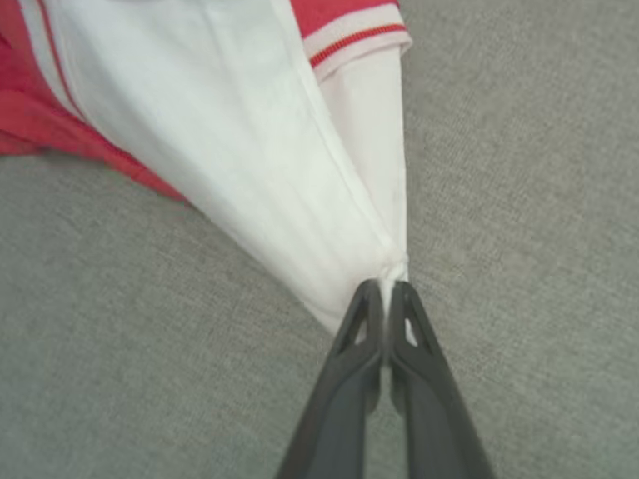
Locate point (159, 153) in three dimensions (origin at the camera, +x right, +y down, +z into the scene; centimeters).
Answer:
(-4.4, -2.3, 11.9)

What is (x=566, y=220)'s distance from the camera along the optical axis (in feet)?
0.45

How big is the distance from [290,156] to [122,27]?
0.183 ft

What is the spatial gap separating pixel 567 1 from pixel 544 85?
0.04 metres

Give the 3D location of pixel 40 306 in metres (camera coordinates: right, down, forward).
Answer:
(-0.099, 0.024, 0.155)

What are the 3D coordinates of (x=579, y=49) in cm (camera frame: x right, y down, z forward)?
(10.4, -7.7, 15.4)

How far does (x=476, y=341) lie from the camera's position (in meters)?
0.13

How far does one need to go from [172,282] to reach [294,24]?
0.305 feet

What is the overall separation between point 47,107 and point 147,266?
0.06m

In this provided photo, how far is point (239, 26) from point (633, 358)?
163 millimetres

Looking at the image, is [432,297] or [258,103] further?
[432,297]

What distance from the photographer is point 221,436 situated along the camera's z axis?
0.14m

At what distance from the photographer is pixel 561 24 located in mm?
157

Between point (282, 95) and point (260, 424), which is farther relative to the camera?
point (260, 424)

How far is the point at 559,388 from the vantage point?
0.417 feet

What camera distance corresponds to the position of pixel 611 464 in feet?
0.40

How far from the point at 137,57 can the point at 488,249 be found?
0.12 metres

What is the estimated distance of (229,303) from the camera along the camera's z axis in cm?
14.6

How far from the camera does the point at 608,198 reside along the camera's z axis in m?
0.14

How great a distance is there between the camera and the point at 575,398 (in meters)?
0.13

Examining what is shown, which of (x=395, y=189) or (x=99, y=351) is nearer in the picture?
(x=395, y=189)
